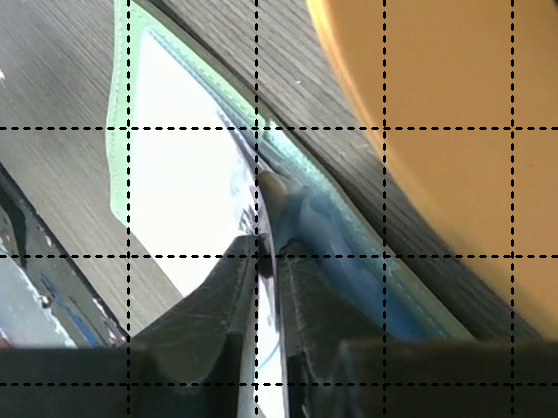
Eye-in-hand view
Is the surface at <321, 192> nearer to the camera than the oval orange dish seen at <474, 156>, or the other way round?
When the oval orange dish seen at <474, 156> and the surface at <321, 192> are compared by distance to the camera, the closer is the oval orange dish seen at <474, 156>.
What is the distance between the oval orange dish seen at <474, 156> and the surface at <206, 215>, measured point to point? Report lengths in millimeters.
The segment joining the oval orange dish seen at <474, 156> and the surface at <206, 215> has a length of 131 mm.
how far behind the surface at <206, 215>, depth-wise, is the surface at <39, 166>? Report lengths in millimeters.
The front-to-back separation from the surface at <206, 215> back to the surface at <39, 166> is 133 mm.
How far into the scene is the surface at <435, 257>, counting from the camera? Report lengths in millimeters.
Seen from the camera, the surface at <435, 257> lies at a depth of 120 mm.
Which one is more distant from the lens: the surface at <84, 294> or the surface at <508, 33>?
Between the surface at <84, 294> and the surface at <508, 33>, the more distant from the lens is the surface at <84, 294>.
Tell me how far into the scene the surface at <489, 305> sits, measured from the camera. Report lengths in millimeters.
The estimated depth of the surface at <489, 305> from the camera is 115 mm.
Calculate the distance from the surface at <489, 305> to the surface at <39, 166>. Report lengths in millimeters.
As the crow flies, the surface at <489, 305> to the surface at <39, 166> is 261 mm.
